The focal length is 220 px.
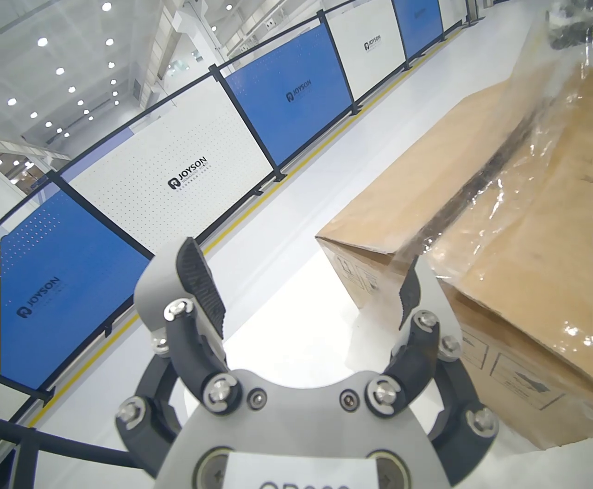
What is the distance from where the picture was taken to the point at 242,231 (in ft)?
6.583

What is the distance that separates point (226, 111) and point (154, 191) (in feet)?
3.049

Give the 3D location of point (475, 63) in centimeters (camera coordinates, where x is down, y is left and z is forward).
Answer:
(-201.0, -191.3, 222.7)

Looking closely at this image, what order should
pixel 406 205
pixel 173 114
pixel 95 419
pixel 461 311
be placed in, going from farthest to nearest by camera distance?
pixel 173 114, pixel 95 419, pixel 406 205, pixel 461 311

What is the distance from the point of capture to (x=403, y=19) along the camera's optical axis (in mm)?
2719

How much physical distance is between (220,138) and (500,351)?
2262 millimetres

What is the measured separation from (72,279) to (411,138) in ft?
9.377

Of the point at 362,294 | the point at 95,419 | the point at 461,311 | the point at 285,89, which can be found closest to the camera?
the point at 461,311

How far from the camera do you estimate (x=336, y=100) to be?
8.393 ft

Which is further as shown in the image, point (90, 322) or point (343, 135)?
point (343, 135)

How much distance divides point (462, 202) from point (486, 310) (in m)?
0.071

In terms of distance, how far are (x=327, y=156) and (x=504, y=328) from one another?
2.337m

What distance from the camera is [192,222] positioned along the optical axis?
78.79 inches

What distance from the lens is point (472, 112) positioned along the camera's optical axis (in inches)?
9.72

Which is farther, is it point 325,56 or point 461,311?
point 325,56

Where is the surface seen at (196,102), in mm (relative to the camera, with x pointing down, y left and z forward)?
(-1172, 878, 1770)

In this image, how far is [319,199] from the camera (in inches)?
69.32

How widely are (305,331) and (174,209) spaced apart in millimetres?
1943

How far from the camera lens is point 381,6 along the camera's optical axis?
2479 mm

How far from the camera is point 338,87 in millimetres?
2525

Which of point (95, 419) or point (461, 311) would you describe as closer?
point (461, 311)

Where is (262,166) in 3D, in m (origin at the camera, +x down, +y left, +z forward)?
(-0.801, 0.407, 2.258)

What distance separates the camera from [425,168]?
0.687 feet
